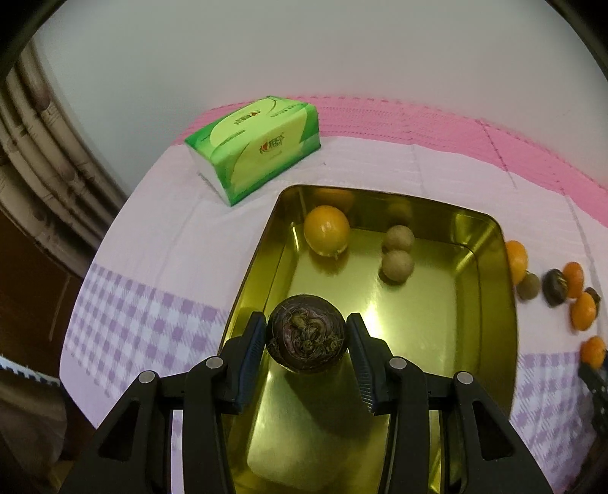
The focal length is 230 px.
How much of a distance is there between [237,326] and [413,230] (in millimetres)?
155

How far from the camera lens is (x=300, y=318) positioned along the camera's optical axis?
103mm

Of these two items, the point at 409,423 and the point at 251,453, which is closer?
the point at 409,423

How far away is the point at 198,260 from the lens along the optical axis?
8.23 inches

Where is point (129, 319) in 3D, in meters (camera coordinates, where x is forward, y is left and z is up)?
(0.187, 0.183, -0.064)

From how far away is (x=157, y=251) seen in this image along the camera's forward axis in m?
0.224

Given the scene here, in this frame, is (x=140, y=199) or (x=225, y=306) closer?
(x=225, y=306)

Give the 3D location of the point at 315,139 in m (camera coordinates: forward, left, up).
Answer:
(0.254, -0.012, 0.141)

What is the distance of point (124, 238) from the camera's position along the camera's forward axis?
0.246 m

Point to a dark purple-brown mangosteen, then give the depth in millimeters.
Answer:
[307, 333], 99 millimeters

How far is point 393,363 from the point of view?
0.073 meters

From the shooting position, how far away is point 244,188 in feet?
0.764

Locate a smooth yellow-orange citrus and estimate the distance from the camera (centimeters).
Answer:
(327, 236), 16.8 centimeters

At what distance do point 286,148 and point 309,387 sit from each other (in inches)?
8.99

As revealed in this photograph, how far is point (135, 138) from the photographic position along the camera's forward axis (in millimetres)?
508

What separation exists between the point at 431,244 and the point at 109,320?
343mm

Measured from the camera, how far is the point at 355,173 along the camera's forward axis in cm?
23.9

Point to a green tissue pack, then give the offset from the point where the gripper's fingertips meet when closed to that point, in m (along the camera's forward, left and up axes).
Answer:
[255,146], offset (0.077, 0.049, 0.143)

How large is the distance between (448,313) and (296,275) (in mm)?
127

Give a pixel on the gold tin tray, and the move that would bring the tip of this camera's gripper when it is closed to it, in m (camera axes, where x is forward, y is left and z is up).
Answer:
(490, 304), offset (0.001, -0.139, 0.000)

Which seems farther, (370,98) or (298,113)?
(370,98)
